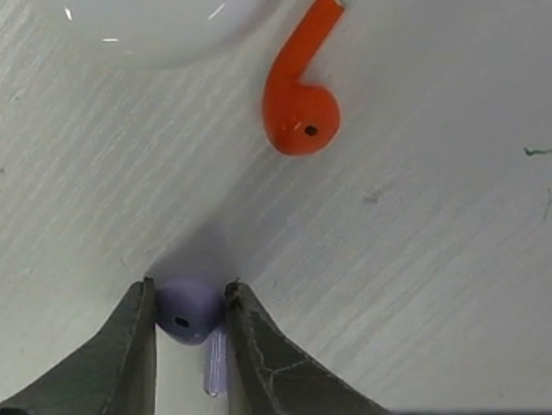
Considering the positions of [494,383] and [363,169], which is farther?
[494,383]

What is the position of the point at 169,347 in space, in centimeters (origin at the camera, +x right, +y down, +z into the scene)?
(-2.6, 3.4, 15.4)

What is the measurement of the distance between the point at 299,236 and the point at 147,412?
6.8 cm

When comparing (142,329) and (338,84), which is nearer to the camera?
(142,329)

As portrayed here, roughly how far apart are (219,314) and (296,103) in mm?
52

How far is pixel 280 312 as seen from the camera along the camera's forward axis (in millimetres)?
153

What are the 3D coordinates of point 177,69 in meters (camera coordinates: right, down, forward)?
(-0.021, -0.029, 0.131)

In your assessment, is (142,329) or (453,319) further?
(453,319)

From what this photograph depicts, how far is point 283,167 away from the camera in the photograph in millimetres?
141

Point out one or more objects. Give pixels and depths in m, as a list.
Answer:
- lavender earbud (188,304): 0.142 m

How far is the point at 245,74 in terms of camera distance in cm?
13.3

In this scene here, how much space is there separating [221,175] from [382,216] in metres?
0.038

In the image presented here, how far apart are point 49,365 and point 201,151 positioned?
2.62 inches

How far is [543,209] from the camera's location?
0.151 metres

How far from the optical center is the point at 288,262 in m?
0.149

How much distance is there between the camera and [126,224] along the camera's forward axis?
142 mm

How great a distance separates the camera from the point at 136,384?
8.5cm

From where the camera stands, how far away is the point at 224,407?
16.2 centimetres
